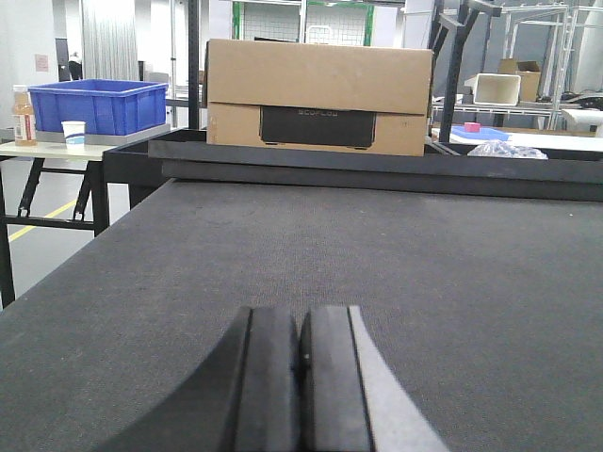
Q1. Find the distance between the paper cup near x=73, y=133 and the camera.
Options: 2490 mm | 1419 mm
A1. 1419 mm

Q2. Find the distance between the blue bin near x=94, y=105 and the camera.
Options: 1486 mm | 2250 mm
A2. 1486 mm

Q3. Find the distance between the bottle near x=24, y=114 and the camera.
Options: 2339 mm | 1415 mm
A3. 1415 mm

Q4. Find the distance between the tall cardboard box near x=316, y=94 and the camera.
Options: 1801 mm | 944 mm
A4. 944 mm

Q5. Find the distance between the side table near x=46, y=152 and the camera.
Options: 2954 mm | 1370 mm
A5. 1370 mm

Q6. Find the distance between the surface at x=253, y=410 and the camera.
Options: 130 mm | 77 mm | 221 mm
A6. 77 mm

